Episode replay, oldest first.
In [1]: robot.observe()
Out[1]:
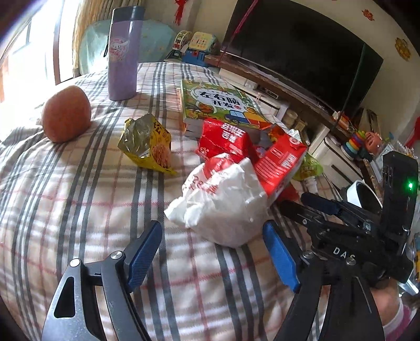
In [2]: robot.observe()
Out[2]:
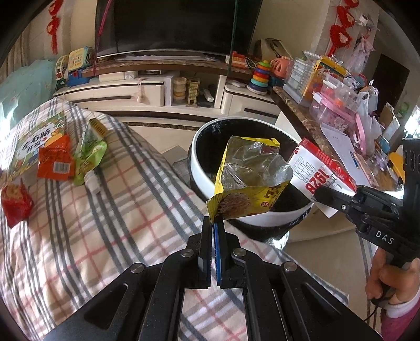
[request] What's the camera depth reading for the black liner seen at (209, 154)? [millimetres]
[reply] 266
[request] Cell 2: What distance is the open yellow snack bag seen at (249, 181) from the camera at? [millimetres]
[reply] 97
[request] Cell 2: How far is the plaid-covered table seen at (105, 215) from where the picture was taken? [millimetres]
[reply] 154
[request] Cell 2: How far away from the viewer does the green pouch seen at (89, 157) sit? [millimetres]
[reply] 168
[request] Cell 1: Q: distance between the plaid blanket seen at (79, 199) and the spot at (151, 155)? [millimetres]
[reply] 100
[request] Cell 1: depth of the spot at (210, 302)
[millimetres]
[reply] 113
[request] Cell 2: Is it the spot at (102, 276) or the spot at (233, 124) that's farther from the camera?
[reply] spot at (233, 124)
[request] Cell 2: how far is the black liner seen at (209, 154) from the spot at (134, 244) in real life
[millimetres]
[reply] 180
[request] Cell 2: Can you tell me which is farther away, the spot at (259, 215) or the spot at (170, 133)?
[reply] spot at (170, 133)
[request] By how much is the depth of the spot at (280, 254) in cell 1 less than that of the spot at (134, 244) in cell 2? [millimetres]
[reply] 56
